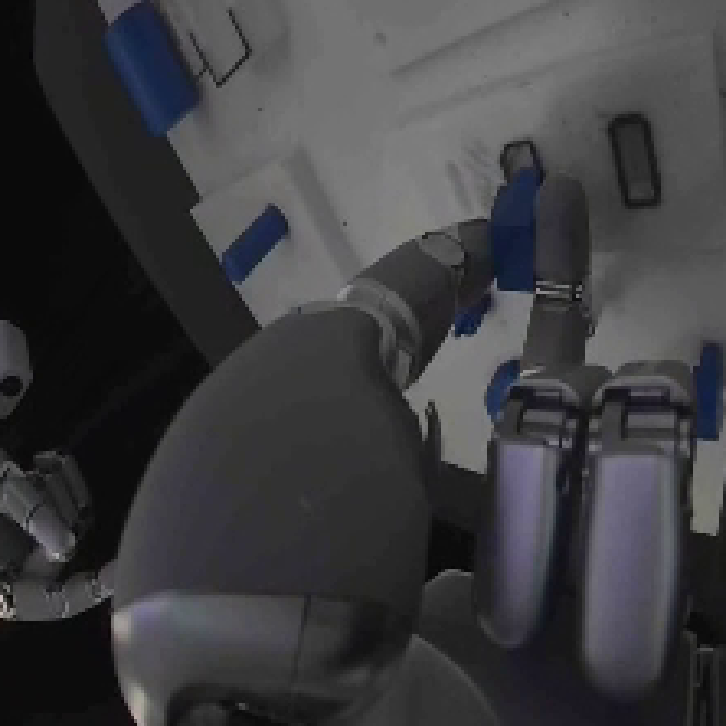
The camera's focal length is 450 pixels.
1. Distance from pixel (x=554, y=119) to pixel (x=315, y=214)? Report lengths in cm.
13.8cm
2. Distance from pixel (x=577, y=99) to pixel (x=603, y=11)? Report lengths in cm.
2.2cm
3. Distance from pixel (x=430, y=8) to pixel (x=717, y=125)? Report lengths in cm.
8.8cm
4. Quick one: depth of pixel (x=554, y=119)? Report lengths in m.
Roughly 0.112m.
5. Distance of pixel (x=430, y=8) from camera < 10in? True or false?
true
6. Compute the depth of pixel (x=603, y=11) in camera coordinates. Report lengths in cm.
Around 9.0cm.
